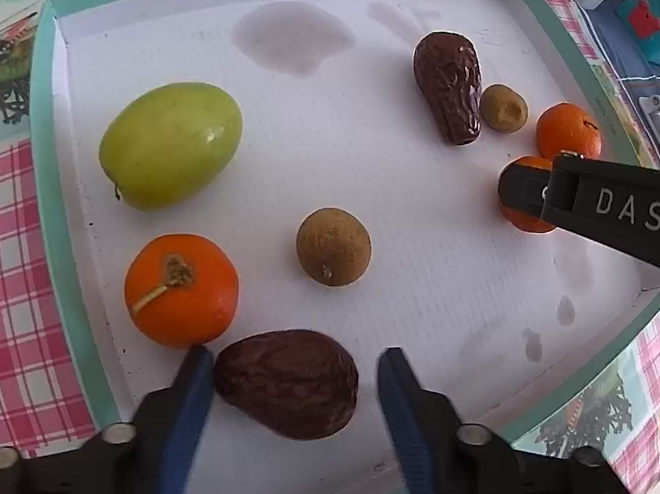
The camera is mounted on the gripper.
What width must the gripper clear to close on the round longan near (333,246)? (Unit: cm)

2.5 cm

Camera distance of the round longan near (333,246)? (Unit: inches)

5.0 in

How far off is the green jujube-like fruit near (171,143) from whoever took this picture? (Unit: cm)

11.1 cm

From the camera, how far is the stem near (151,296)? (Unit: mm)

105 mm

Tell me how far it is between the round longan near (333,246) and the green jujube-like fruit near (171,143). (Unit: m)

0.058 m

